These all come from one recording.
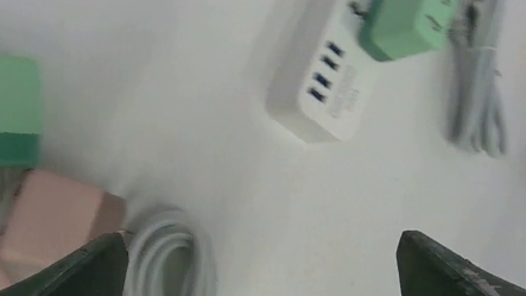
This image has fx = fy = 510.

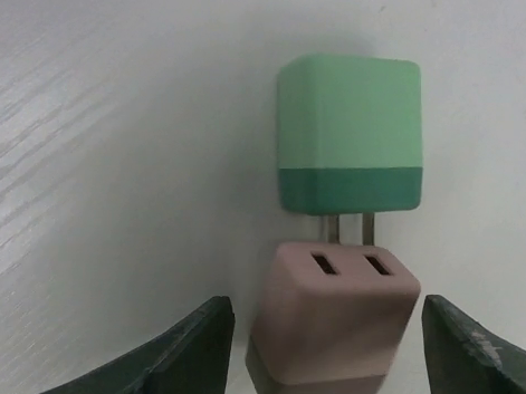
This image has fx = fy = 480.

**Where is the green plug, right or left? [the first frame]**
right

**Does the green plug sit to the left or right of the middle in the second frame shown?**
right

